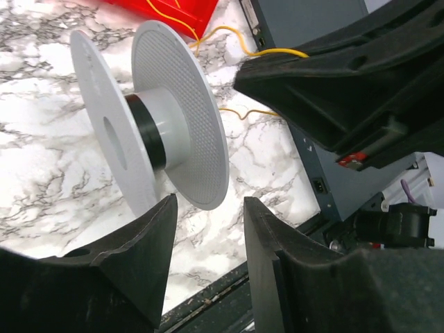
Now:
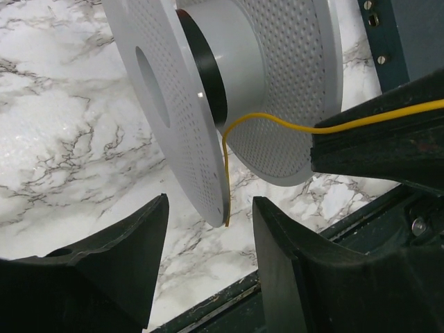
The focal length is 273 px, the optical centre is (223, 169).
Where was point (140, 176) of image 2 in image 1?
[102, 211]
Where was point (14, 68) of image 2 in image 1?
[3, 127]
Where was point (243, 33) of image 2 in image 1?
[174, 110]
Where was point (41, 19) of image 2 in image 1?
[28, 92]
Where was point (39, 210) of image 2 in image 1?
[12, 241]
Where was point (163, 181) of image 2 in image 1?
[121, 215]
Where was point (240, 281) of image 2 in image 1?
[188, 300]
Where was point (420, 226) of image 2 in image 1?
[336, 247]
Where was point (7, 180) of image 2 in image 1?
out of view
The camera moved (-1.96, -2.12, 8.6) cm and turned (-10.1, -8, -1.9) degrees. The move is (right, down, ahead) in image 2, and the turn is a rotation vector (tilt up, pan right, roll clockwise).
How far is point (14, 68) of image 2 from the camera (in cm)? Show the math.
In image 1: (3, 127)
Lens distortion: small
With the camera's turn undone = (3, 127) rotated by (10.1, 8, 1.9) degrees = (54, 76)
Parallax in x = 54 - 14 = 40 px
Pixels from centre = 54 - 223 = -169 px
Depth = (focal length * move right - pixels from centre * move ahead) / parallax = (273 * (-1.96) - (-169) * 8.6) / 40 = (-535.08 - (-1453.4)) / 40 = 918.32 / 40 = 23.0 cm
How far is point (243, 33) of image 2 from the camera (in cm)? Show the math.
In image 1: (174, 110)
Lens distortion: small
With the camera's turn undone = (174, 110) rotated by (10.1, 8, 1.9) degrees = (214, 57)
Parallax in x = 214 - 243 = -29 px
Pixels from centre = 214 - 223 = -9 px
Depth = (focal length * move right - pixels from centre * move ahead) / parallax = (273 * (-1.96) - (-9) * 8.6) / (-29) = (-535.08 - (-77.4)) / (-29) = -457.68 / (-29) = 15.8 cm
